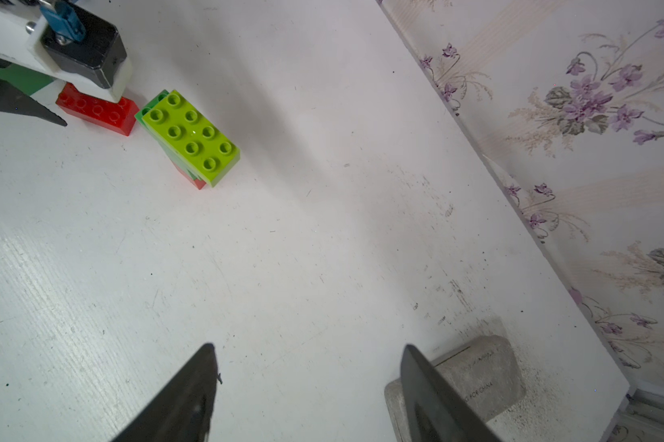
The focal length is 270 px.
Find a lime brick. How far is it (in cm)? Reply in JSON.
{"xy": [188, 133], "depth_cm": 19.6}
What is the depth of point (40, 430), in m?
0.238
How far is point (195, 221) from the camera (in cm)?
29.7
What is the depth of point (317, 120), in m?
0.353
